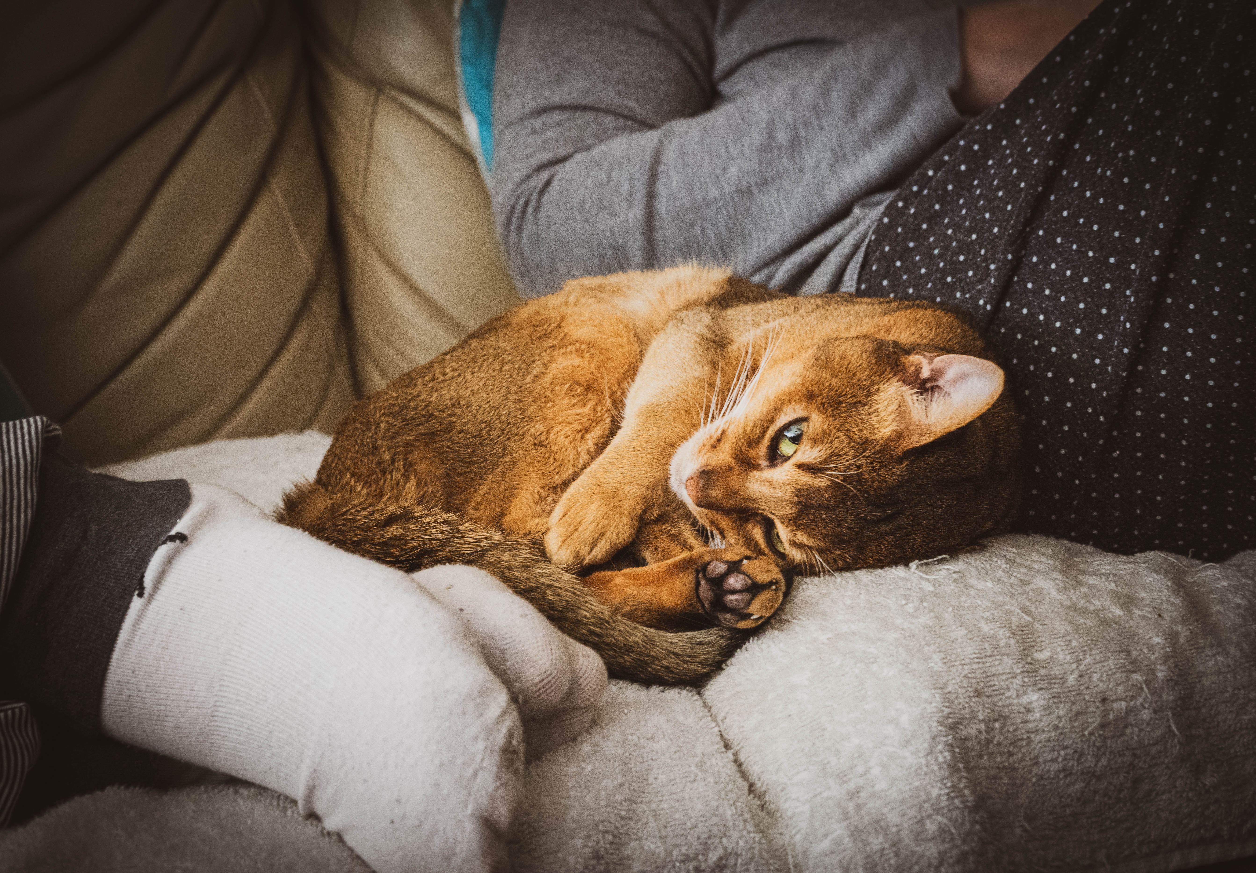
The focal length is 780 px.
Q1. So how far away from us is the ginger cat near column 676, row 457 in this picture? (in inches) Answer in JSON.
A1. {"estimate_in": 16.3}

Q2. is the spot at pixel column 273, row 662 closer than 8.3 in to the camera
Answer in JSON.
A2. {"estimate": false}

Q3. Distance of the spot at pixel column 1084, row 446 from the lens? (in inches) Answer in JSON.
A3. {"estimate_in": 14.9}

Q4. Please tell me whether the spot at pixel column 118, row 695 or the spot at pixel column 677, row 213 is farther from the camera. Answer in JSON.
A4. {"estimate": "spot at pixel column 677, row 213"}

